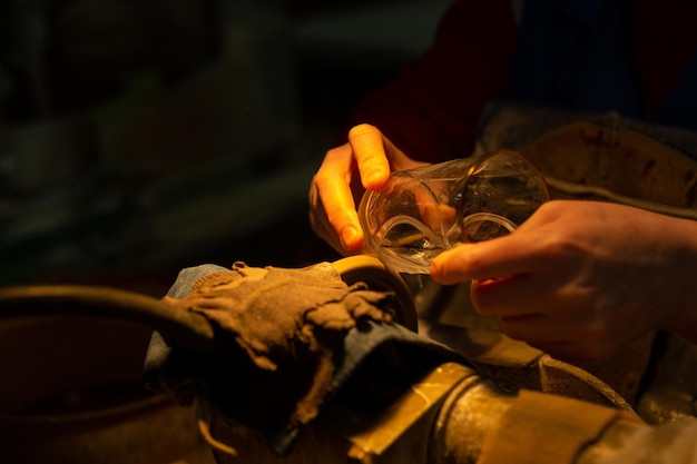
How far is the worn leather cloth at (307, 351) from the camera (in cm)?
79.8
